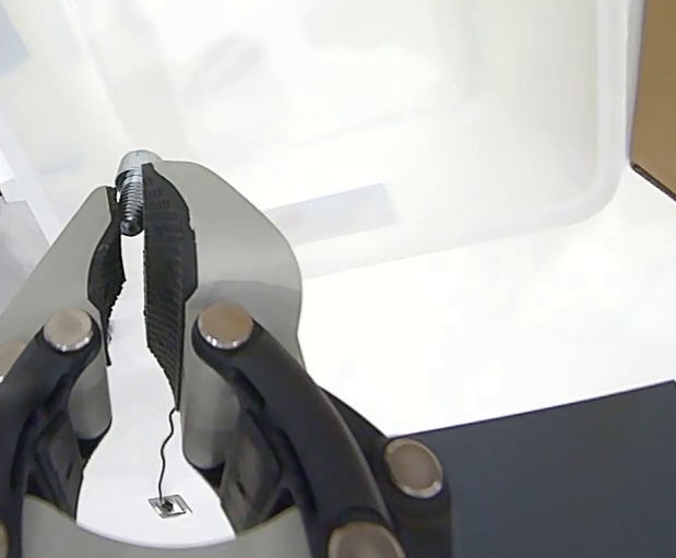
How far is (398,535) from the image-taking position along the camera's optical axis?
0.07 meters

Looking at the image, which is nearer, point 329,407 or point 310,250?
point 329,407

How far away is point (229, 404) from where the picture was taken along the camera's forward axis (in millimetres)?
84

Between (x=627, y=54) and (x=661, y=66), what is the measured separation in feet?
0.06

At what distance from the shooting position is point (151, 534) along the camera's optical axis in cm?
198.1

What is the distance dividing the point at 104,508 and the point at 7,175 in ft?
5.25

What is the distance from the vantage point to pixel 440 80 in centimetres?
26.6

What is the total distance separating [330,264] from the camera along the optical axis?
8.24 inches

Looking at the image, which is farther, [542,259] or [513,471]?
[513,471]

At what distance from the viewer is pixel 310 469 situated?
72 mm

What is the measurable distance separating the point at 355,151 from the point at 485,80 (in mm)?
70

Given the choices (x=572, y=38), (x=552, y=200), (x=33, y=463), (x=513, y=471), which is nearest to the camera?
(x=33, y=463)

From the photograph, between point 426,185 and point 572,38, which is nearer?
point 426,185

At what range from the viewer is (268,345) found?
8.5 cm

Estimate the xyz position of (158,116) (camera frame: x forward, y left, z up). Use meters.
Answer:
(0.249, 0.091, 0.081)

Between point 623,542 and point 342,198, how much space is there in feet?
2.88

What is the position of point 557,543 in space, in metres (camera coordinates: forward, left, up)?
(0.918, -0.308, -0.384)

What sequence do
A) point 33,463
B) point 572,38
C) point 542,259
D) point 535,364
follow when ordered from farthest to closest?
point 535,364 → point 542,259 → point 572,38 → point 33,463

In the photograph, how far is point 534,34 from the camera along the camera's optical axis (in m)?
0.26

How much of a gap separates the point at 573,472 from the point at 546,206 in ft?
2.89

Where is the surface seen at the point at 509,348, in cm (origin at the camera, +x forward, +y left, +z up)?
(38.9, -10.5, -4.5)

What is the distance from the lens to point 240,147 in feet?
0.89

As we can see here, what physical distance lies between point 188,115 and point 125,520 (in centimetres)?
205.9
